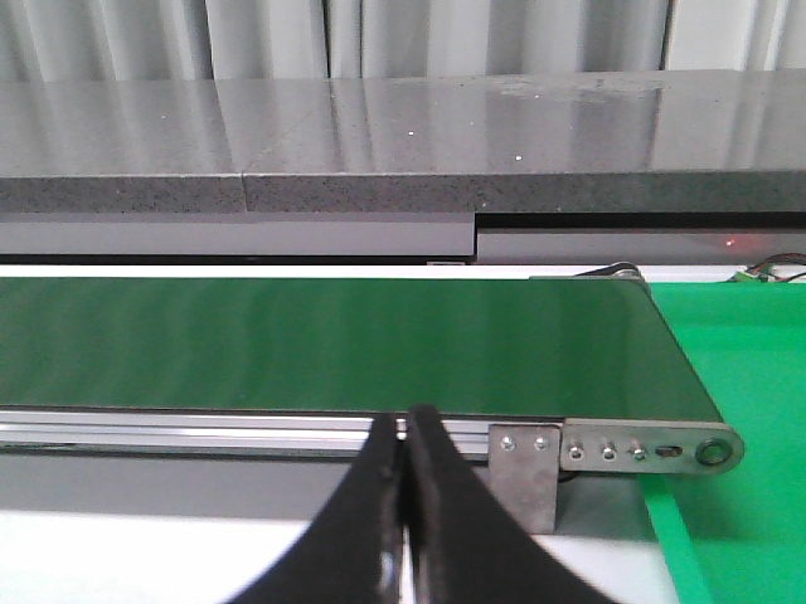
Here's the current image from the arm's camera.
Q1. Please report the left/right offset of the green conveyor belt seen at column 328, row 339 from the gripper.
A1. left 0.047 m

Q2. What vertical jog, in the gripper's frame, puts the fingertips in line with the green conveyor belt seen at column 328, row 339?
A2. down 0.085 m

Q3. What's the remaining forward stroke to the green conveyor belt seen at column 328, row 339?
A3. roughly 0.232 m

